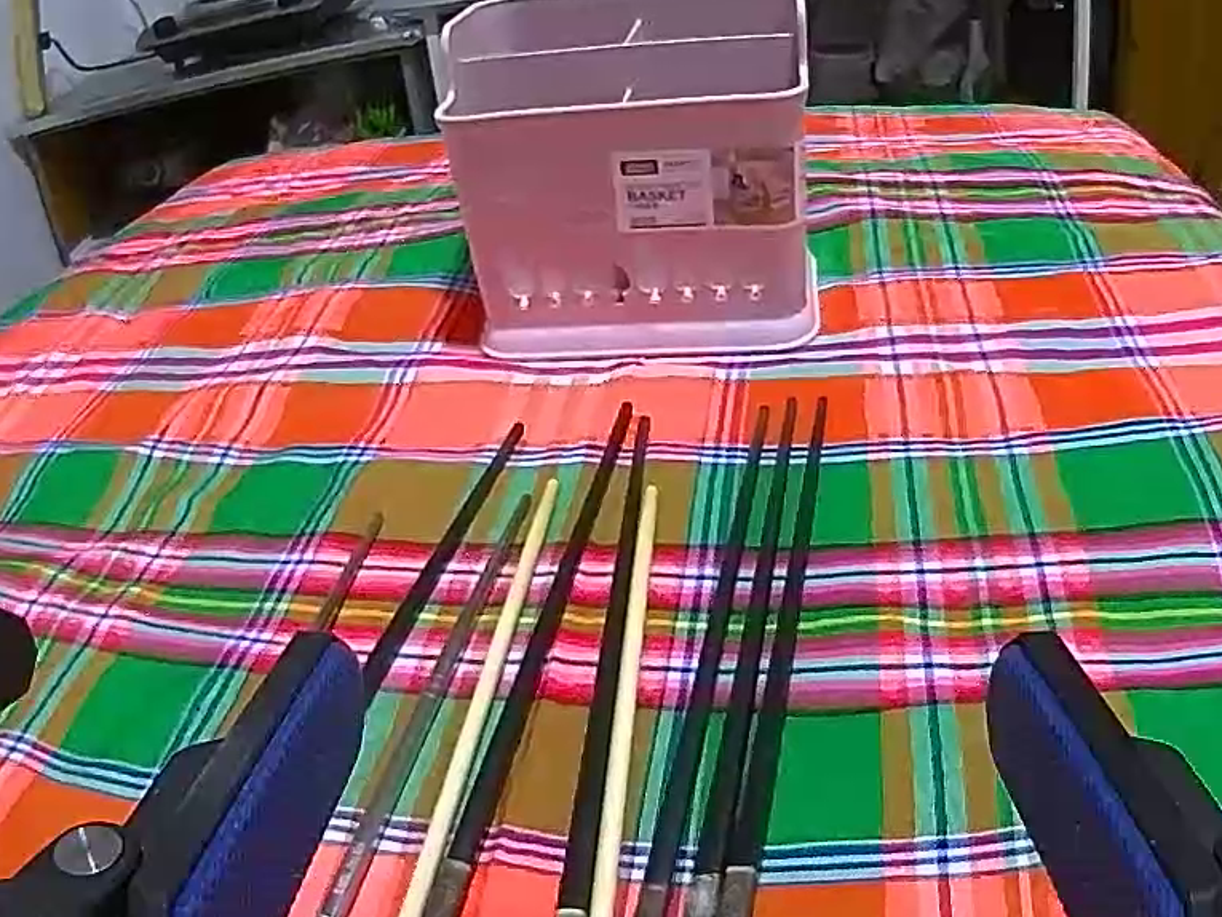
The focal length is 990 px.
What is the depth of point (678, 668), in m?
0.265
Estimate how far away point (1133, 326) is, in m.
0.381
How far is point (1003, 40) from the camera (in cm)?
171.7
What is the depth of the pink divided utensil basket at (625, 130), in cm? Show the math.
Real span ~ 13.9 cm
Edge pixels: (453, 173), (802, 160)
Span in the image = sqrt((802 - 453)**2 + (173 - 160)**2) = 349 px
Depth = focal length * real span / span in the image = 990 * 13.9 / 349 = 39.4 cm
